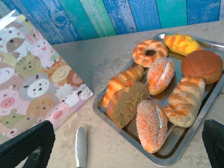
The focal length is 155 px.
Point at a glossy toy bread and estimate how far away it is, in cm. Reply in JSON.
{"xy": [160, 74], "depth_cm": 36.6}
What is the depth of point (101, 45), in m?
0.64
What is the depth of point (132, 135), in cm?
34.2
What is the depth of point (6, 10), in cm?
72.9
